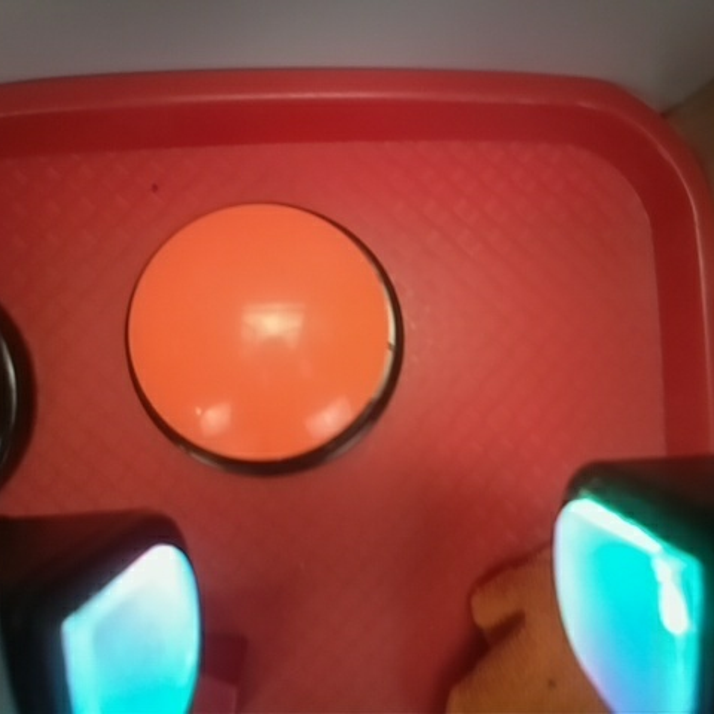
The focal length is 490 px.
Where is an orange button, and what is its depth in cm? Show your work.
Pixel: (264, 326)
Opposite edges: (130, 354), (399, 320)
Span in the image = sqrt((399 - 130)^2 + (354 - 320)^2) = 271 px
True span: about 7.2 cm
Depth = focal length * true span / span in the image = 490 * 7.2 / 271 = 13.0 cm
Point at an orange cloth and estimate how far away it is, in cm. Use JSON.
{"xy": [528, 673], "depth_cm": 13.6}
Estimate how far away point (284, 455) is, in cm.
13.1
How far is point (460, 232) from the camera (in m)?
0.171
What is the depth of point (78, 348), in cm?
15.2
